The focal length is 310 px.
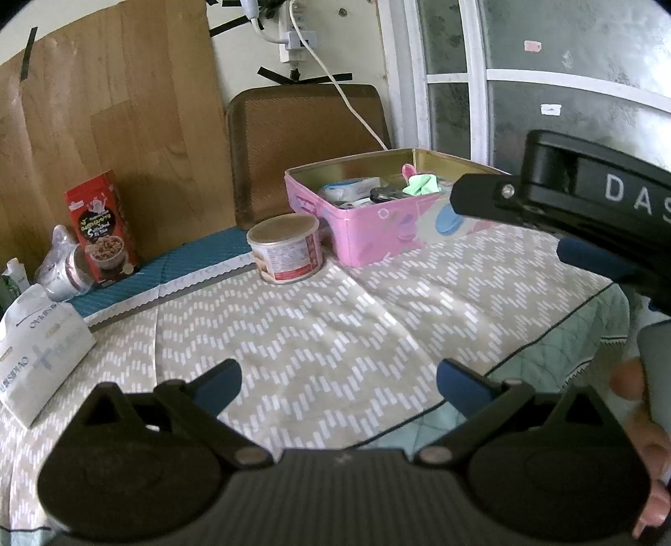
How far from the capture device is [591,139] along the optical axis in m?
0.328

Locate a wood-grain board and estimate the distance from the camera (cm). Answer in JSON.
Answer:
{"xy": [113, 118], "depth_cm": 39.9}

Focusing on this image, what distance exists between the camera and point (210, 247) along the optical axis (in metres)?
0.501

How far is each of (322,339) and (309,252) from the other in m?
0.117

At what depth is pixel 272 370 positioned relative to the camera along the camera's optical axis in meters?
0.247

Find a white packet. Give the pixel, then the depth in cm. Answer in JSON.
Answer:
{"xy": [350, 188], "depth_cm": 49.9}

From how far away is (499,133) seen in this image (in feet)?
1.602

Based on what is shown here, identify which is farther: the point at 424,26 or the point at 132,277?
the point at 424,26

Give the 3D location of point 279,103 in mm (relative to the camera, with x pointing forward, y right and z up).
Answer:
(540, -128, 370)

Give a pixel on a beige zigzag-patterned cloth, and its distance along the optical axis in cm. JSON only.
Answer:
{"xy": [319, 336], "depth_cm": 27.6}

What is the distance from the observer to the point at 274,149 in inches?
22.81

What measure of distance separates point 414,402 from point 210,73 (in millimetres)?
633

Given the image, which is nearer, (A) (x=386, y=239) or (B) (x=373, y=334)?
(B) (x=373, y=334)

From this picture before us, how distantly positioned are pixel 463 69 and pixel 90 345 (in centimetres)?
80.4

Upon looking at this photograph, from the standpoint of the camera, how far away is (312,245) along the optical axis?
35.1 centimetres

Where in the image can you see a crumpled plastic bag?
(63, 269)

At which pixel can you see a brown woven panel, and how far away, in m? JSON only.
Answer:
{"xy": [306, 139], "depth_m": 0.595}

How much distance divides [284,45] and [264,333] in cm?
54.1

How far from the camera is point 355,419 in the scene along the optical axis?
0.207m

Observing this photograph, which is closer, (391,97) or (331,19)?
(331,19)

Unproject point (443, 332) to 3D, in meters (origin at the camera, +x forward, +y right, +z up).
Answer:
(0.265, 0.089, -0.038)

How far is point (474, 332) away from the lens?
0.261 metres
